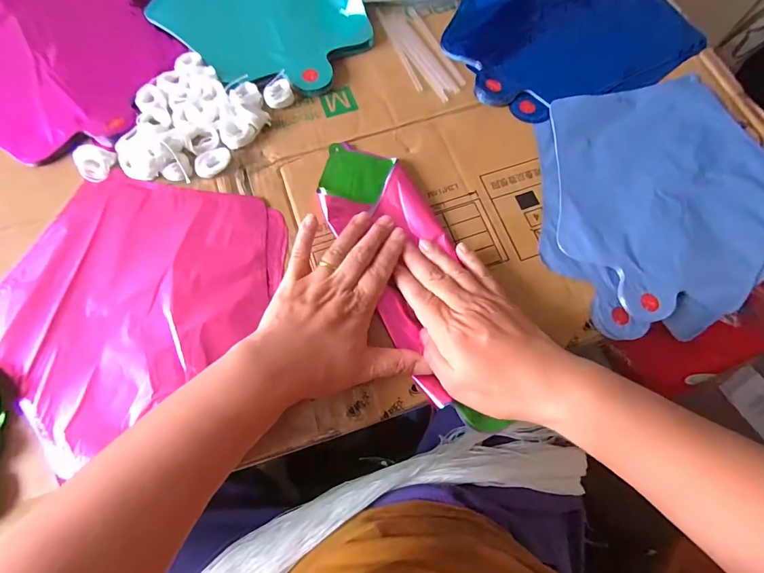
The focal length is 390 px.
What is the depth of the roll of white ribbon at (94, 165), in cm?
35.3
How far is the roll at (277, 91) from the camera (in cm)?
37.9
